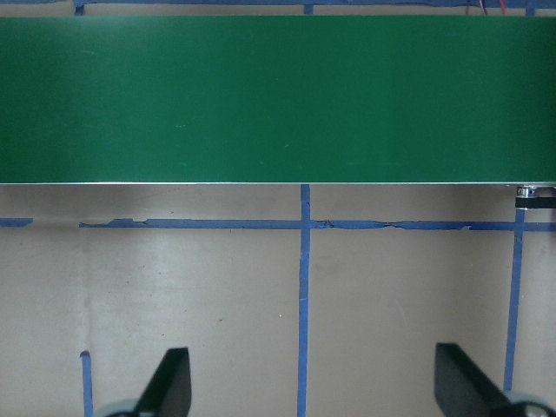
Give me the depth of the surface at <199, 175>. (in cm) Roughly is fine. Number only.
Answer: 37
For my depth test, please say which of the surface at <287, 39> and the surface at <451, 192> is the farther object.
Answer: surface at <451, 192>
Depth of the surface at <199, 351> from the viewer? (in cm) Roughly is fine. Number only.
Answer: 46
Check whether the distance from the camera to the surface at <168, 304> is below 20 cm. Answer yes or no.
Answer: no
